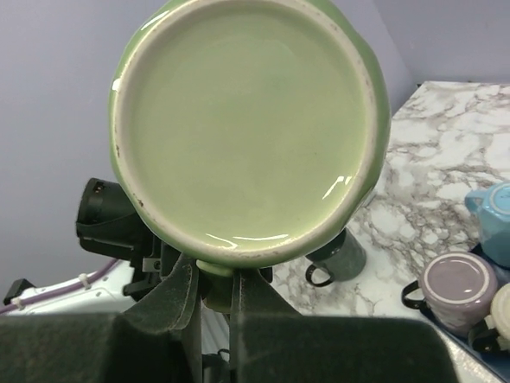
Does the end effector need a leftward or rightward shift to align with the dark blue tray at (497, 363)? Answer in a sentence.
To grasp the dark blue tray at (497, 363), the jaws have to slide right.
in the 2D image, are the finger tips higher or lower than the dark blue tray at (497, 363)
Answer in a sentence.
The finger tips are higher in the 2D image.
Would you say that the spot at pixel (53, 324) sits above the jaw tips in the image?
Nope.
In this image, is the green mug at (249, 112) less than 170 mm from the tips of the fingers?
yep
